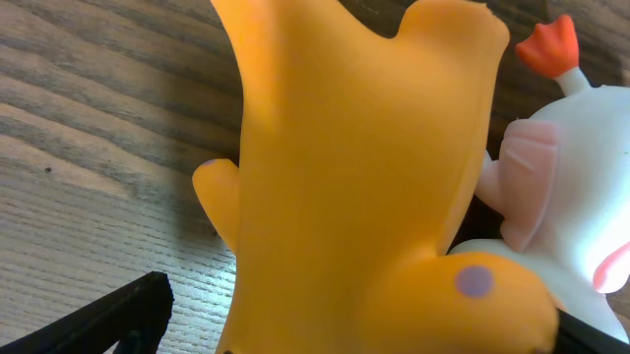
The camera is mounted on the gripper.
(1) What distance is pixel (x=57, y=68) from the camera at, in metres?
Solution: 0.112 metres
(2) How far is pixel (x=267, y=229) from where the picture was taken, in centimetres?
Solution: 8.1 centimetres
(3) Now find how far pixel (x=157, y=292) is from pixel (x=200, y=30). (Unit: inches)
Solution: 3.5 inches
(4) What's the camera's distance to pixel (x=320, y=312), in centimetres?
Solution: 7.8 centimetres
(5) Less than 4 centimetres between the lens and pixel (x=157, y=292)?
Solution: No
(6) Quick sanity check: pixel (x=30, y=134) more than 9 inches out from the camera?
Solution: No
